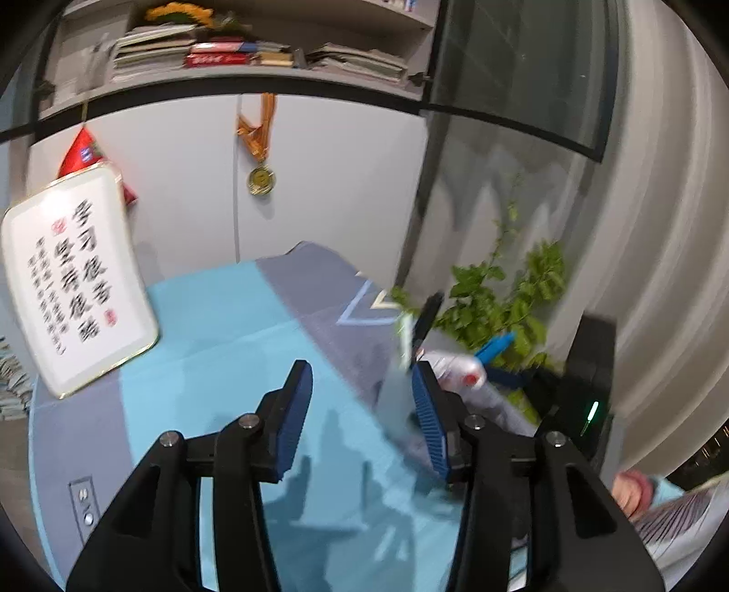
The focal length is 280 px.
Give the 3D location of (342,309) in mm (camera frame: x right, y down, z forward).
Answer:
(-33, 18, 401)

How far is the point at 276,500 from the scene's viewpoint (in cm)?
17.9

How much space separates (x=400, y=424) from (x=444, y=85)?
2.763 feet

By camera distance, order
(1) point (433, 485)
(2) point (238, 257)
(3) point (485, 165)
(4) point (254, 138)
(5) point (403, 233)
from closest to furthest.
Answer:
(1) point (433, 485) < (4) point (254, 138) < (2) point (238, 257) < (3) point (485, 165) < (5) point (403, 233)

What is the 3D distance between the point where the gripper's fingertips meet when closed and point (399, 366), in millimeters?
96

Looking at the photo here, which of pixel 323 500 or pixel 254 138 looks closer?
pixel 323 500

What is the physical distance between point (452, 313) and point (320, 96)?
1.892ft

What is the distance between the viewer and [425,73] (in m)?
0.597

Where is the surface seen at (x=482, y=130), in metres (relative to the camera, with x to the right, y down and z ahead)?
(0.340, -0.486, 0.658)

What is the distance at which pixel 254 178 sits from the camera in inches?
20.94

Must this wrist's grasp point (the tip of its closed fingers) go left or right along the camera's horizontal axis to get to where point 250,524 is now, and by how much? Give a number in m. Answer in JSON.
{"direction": "left", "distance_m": 0.024}

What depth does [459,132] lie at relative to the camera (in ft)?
2.327

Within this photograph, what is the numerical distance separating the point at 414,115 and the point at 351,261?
47.6cm

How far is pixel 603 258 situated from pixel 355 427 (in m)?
0.651

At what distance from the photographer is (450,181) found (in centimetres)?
80.4

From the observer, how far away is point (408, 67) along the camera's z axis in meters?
0.634

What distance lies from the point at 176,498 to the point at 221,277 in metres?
0.428

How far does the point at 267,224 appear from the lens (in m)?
0.624

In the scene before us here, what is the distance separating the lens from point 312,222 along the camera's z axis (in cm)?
69.0

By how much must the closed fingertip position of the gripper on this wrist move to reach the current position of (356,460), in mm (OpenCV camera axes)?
(-8, 115, 94)

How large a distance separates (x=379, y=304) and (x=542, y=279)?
0.441m

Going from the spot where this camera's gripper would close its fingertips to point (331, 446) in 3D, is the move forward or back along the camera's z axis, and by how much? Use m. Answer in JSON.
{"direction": "forward", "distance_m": 0.103}

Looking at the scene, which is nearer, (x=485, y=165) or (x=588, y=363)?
(x=588, y=363)

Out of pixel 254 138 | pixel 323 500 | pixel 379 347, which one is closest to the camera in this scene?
pixel 323 500

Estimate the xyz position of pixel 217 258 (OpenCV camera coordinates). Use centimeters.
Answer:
(-35.5, -9.3, 59.6)

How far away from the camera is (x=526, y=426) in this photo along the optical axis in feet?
0.870

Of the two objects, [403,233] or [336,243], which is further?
[403,233]
